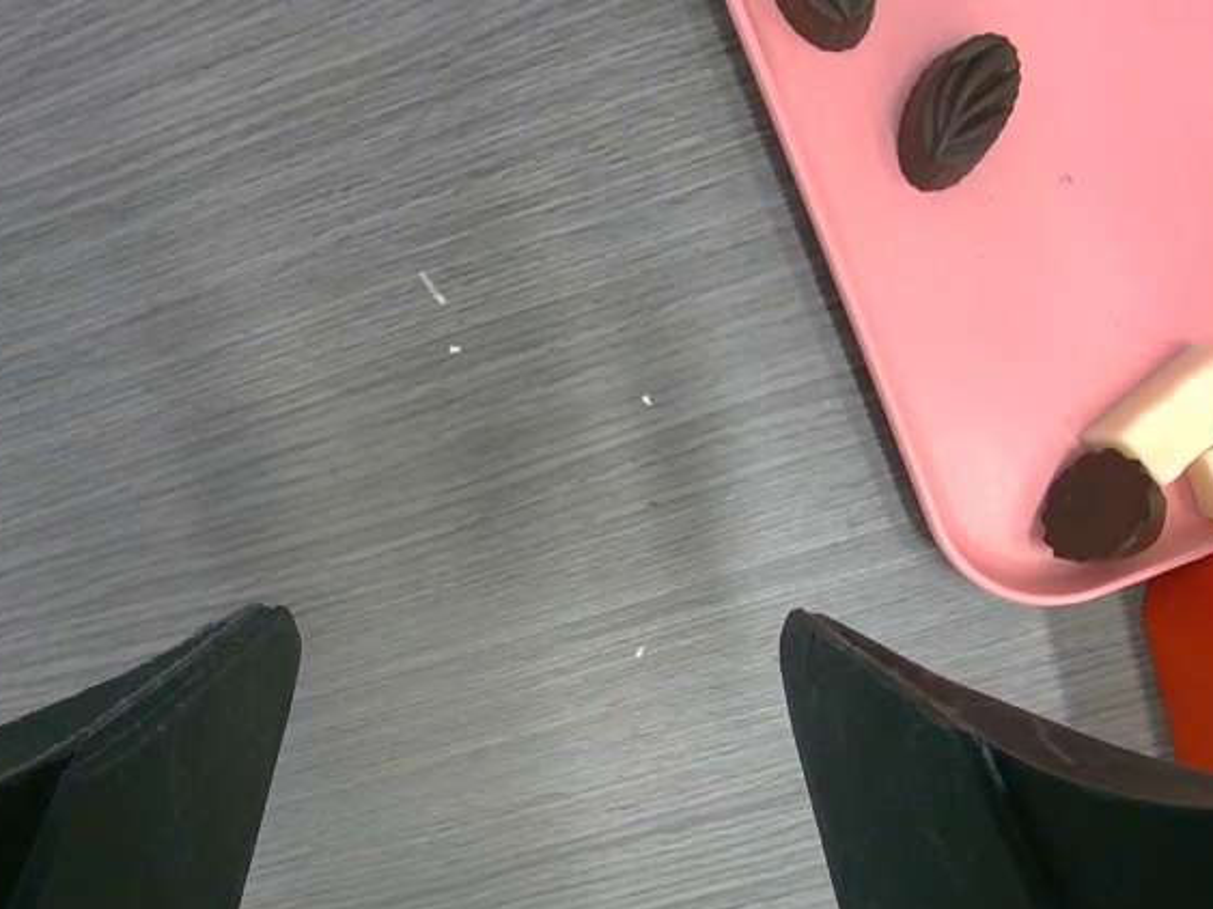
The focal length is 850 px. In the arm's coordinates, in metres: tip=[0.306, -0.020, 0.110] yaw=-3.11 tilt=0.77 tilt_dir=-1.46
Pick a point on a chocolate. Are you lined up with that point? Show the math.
Chocolate: at (961, 110)
Where the gripper would land if lowered vertically: (566, 548)
Error right in the image ≈ 0.098 m
Error up in the image ≈ 0.111 m
Image right, in the arm's axes = (cos(yaw), sin(yaw)) = (cos(-3.11), sin(-3.11)) = (-1.000, -0.032)
Image up, in the arm's axes = (-sin(yaw), cos(yaw)) = (0.032, -1.000)
Move = error right × image right + error up × image up = 0.098 × (-1.000, -0.032) + 0.111 × (0.032, -1.000) = (-0.094, -0.114) m
New position = tip + move = (0.306, -0.020) + (-0.094, -0.114) = (0.212, -0.134) m
Length of the move = √((-0.094)² + (-0.114)²) = 0.148 m
Lined up (within 0.02 m)? 0.148 ≥ 0.02, so no
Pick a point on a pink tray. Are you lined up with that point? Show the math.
Pink tray: at (1028, 302)
Where the gripper would land if lowered vertically: (566, 548)
Error right in the image ≈ 0.123 m
Error up in the image ≈ 0.067 m
Image right, in the arm's axes = (cos(yaw), sin(yaw)) = (cos(-3.11), sin(-3.11)) = (-1.000, -0.032)
Image up, in the arm's axes = (-sin(yaw), cos(yaw)) = (0.032, -1.000)
Move = error right × image right + error up × image up = 0.123 × (-1.000, -0.032) + 0.067 × (0.032, -1.000) = (-0.121, -0.071) m
New position = tip + move = (0.306, -0.020) + (-0.121, -0.071) = (0.185, -0.091) m
Length of the move = √((-0.121)² + (-0.071)²) = 0.140 m
Lined up (within 0.02 m)? 0.140 ≥ 0.02, so no
